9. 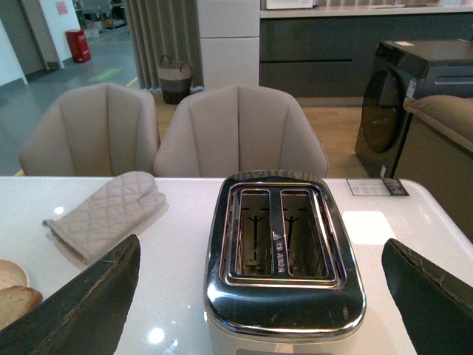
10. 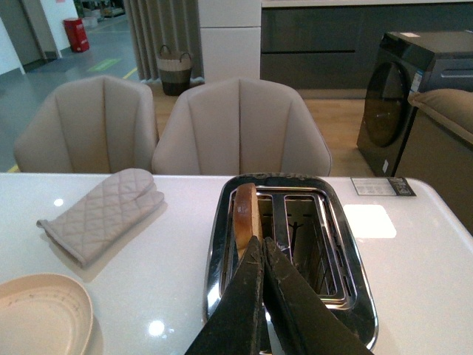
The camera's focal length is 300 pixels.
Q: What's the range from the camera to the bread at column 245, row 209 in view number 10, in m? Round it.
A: 0.29
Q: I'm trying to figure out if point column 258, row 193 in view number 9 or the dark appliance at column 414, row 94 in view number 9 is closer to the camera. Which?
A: point column 258, row 193 in view number 9
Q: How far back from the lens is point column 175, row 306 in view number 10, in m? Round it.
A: 0.45
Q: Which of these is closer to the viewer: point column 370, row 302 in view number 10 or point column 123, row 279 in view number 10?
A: point column 370, row 302 in view number 10
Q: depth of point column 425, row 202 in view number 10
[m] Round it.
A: 0.65
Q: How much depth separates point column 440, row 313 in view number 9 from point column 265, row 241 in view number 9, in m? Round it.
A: 0.36
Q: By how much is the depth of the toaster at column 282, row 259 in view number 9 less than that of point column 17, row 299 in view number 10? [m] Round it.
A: 0.15
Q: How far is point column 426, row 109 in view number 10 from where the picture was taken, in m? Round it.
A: 1.37
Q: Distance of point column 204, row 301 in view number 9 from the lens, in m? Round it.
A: 0.27
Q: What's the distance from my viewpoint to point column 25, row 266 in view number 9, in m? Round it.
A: 0.53
